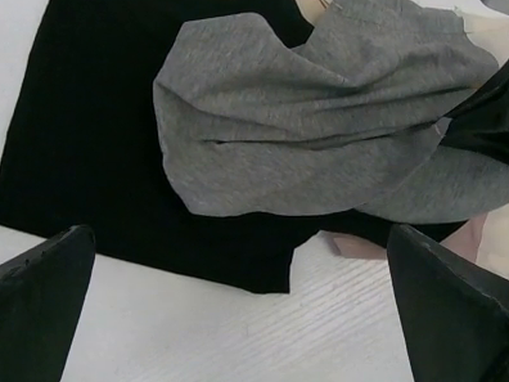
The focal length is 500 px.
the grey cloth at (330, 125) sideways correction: right by 5 cm
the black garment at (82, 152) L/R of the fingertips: left
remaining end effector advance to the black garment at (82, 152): 12 cm
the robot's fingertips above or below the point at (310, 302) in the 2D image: above
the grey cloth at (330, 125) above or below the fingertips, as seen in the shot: above
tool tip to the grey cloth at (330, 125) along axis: 13 cm
